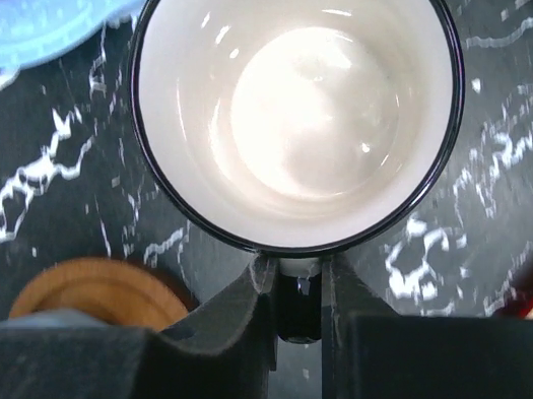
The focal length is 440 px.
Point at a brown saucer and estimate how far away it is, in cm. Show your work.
Position in the image: (93, 285)
Opposite edges: (28, 286), (178, 297)
Size in pixels = sqrt((178 - 28)^2 + (297 - 286)^2) = 150 px
True size ≈ 8.0 cm
Distance = focal length * true size / size in pixels = 440 * 8.0 / 150 = 23.5 cm
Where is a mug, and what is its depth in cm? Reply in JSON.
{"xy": [297, 78], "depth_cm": 13.1}
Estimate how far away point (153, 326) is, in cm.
22.8
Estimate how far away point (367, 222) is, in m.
0.118
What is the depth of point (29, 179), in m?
0.228
